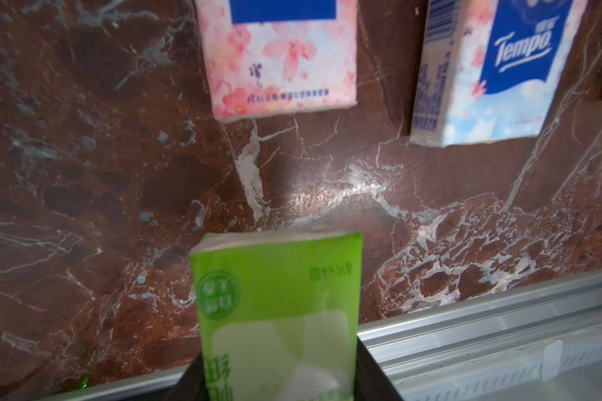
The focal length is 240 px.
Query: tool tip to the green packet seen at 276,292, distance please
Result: Estimated at 41 millimeters.
